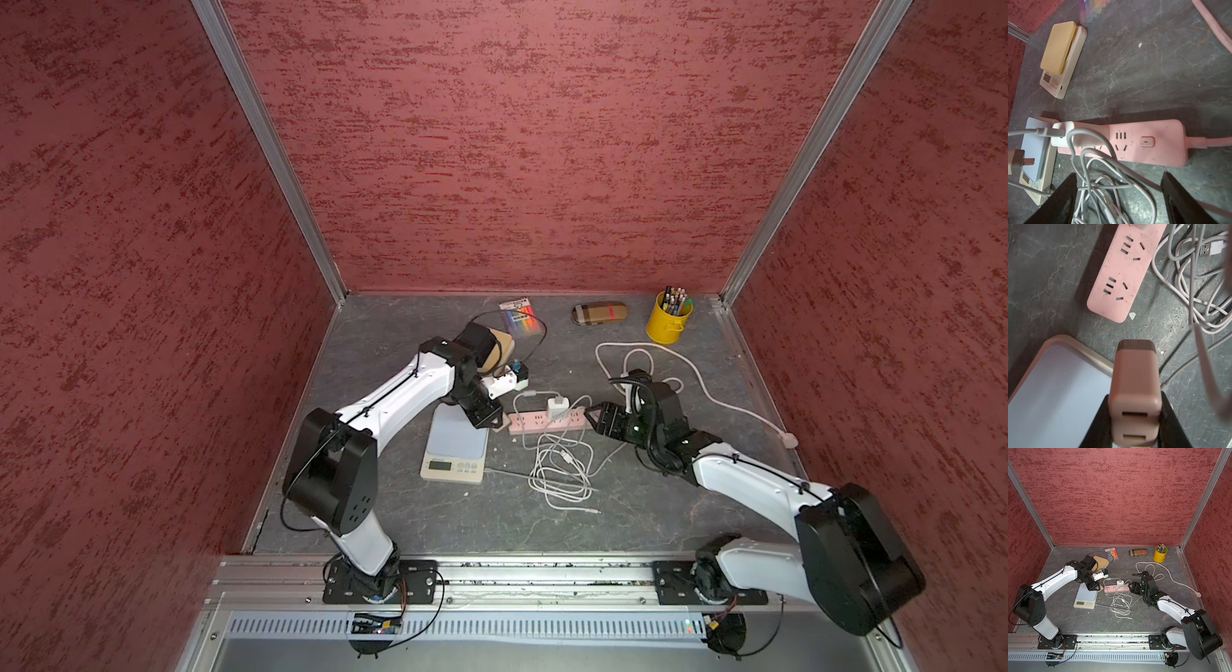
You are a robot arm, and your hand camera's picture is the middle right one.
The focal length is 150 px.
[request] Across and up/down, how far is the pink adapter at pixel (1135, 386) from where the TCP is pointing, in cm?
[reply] 0.1 cm right; 2.6 cm up
